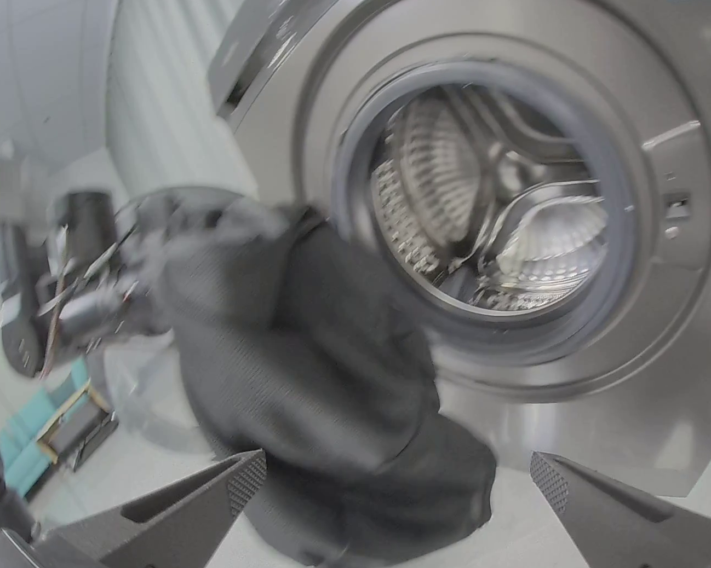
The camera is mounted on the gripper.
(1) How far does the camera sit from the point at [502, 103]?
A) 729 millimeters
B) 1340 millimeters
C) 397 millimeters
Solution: C
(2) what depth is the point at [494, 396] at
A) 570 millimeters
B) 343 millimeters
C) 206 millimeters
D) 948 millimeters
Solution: B
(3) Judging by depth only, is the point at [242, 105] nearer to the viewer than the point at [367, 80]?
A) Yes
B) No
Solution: B
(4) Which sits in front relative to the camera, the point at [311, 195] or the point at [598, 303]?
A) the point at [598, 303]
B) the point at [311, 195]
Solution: A
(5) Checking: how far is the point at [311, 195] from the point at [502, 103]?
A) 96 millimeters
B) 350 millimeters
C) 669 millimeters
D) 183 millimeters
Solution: B
